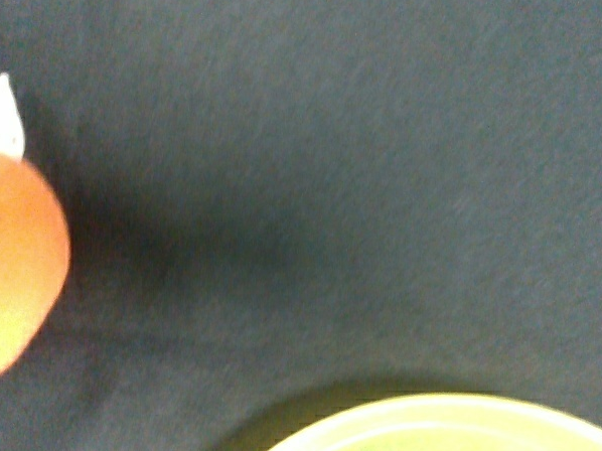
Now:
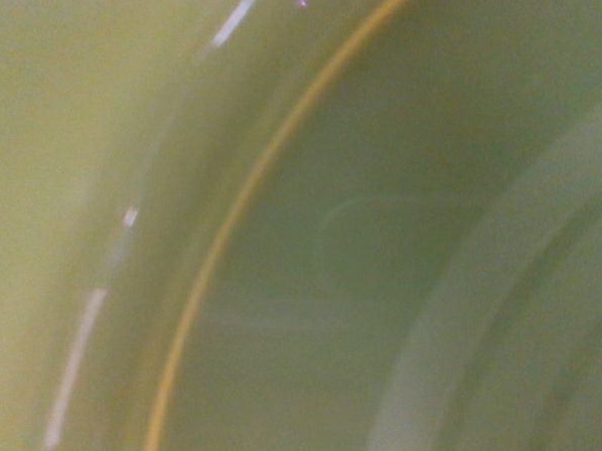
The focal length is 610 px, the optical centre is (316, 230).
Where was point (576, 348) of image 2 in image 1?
out of view
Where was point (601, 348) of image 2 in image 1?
out of view
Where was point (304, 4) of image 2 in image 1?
out of view
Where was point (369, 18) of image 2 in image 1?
out of view
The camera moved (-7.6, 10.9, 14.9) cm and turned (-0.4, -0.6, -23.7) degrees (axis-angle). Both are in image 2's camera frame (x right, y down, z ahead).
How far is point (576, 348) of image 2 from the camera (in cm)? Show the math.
Same point in image 1: out of view, so can't triangulate
Depth by eye ≈ 5.1 cm
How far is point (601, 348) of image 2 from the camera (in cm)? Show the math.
Same point in image 1: out of view, so can't triangulate
Depth by eye ≈ 5.0 cm
